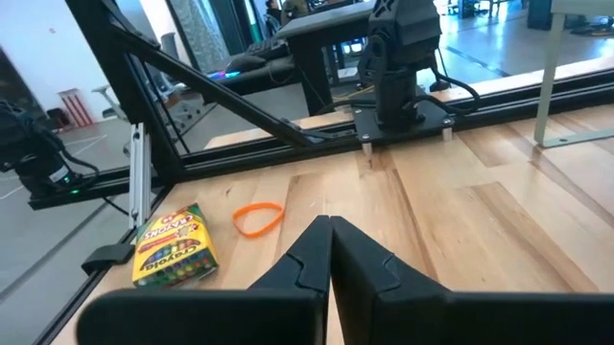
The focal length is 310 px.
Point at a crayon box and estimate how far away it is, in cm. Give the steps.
Pixel: (174, 252)
Endpoints: (133, 262), (209, 236)
Size in the image = √((209 − 133)² + (262 − 236)²) = 80 px
Physical size ≈ 7.6 cm
Distance = focal length × physical size / size in the image = 310 × 7.6 / 80 = 29.4 cm
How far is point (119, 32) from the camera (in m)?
0.387
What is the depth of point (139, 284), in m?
0.278
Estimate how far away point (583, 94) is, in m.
0.398
